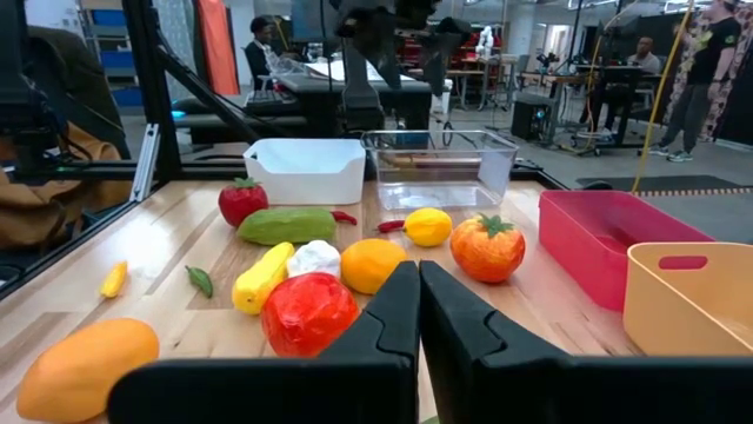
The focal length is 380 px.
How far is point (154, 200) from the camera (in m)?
0.63
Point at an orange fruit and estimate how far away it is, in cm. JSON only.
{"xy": [372, 258], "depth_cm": 38.4}
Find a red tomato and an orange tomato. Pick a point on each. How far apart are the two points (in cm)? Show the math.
Red tomato: pixel (241, 196), depth ≈ 50.8 cm
Orange tomato: pixel (487, 243), depth ≈ 40.2 cm
Difference across the image ≈ 30.4 cm
Depth difference = 50.8 - 40.2 = 10.6 cm
Distance = sqrt(difference across the image^2 + depth difference^2) = sqrt(30.4^2 + 10.6^2) = 32.2 cm
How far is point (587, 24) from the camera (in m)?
4.19
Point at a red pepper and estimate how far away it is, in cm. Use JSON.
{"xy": [391, 225], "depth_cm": 54.2}
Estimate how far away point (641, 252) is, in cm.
34.6
